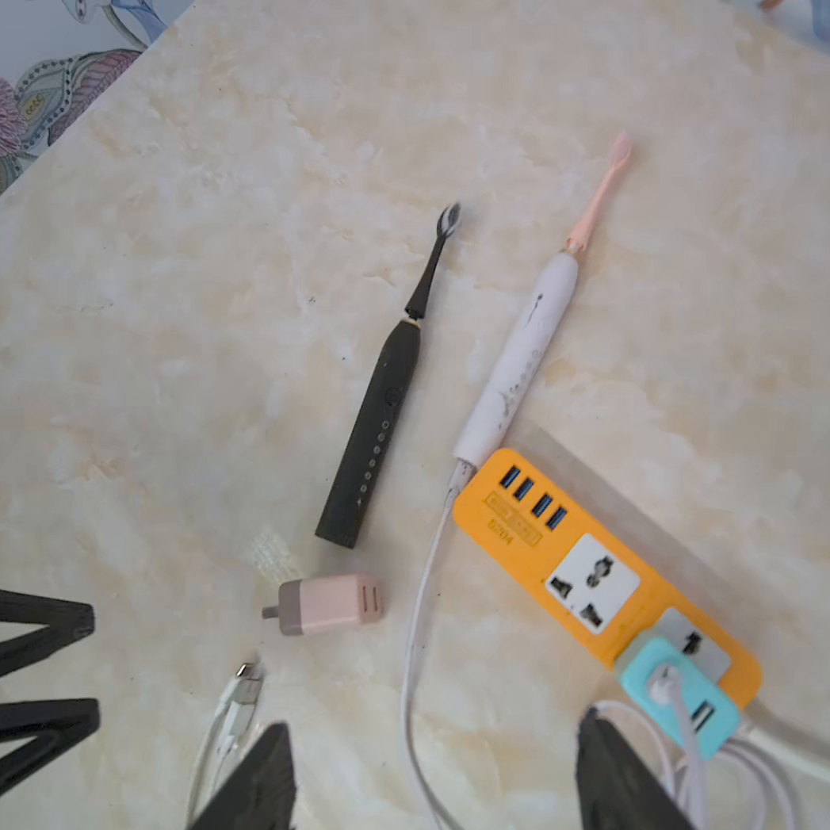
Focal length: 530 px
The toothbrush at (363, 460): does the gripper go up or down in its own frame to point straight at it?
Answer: down
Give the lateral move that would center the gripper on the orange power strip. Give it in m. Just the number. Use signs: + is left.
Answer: -0.066
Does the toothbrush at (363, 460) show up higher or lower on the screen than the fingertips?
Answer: higher
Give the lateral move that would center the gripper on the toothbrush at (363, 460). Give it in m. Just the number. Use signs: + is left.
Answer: 0.047
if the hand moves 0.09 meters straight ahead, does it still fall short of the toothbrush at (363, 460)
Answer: yes
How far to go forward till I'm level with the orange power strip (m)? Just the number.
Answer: 0.153
